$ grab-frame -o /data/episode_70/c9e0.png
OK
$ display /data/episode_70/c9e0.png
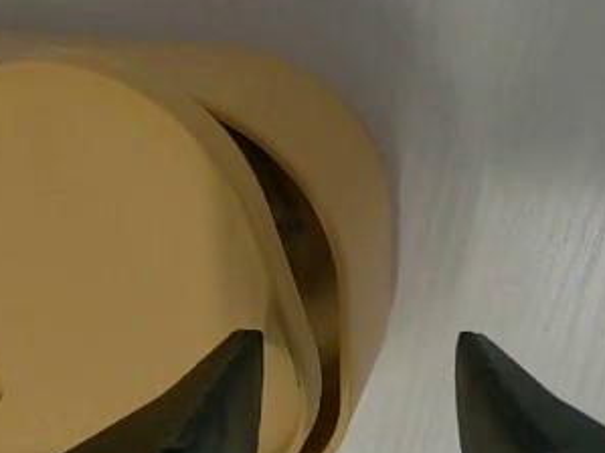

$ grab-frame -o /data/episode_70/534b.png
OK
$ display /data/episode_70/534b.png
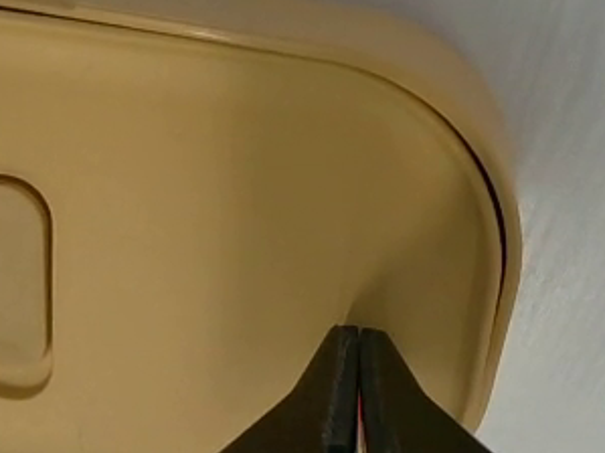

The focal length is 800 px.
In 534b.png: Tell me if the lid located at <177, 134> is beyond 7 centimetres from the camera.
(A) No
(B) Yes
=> (B)
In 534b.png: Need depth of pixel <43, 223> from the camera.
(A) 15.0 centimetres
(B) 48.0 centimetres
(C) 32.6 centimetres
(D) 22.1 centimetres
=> (A)
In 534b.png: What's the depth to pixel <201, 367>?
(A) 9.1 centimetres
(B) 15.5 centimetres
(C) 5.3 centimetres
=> (B)
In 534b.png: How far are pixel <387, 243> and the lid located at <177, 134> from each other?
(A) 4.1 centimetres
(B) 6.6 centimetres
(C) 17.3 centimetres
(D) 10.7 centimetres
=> (A)
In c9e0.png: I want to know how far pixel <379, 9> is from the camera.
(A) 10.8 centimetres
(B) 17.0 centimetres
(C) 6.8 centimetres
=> (B)
